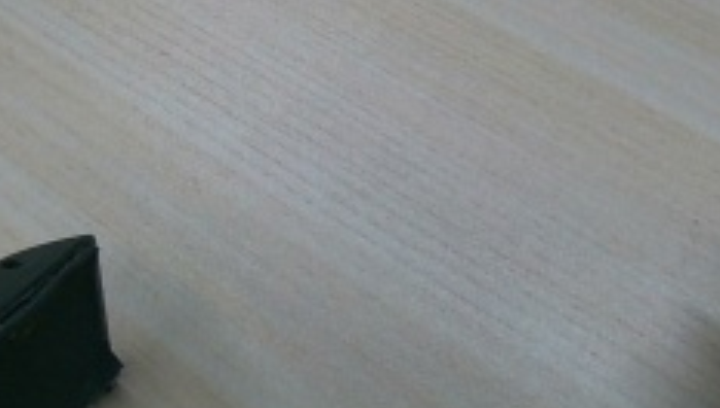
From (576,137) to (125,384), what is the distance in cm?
8.7

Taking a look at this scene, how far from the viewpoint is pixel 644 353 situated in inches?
4.10

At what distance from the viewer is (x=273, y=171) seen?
120 millimetres

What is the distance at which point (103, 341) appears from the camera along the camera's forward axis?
0.085 meters

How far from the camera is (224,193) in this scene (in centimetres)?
11.8

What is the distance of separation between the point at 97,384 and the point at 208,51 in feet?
0.230

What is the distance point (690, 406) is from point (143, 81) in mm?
110

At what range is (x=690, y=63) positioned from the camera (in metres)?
0.127

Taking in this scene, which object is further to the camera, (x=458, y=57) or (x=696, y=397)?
(x=458, y=57)

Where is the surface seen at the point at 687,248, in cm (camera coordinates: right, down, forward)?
(5.5, 0.8, 11.2)

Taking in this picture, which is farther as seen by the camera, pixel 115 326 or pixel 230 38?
pixel 230 38

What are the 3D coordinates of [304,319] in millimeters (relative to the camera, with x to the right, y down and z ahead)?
(-9, 19, 108)

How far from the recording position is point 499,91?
0.413ft

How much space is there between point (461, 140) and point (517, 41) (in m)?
0.025

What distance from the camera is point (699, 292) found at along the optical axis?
10.8 centimetres

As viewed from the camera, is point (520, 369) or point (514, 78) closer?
point (520, 369)

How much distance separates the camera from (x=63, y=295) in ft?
0.247

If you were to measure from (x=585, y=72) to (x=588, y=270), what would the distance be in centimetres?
4.0

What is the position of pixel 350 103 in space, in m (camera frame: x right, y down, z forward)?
(-0.002, -0.019, 0.125)

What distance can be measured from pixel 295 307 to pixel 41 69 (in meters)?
0.069

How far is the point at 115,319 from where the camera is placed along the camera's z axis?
4.26 inches
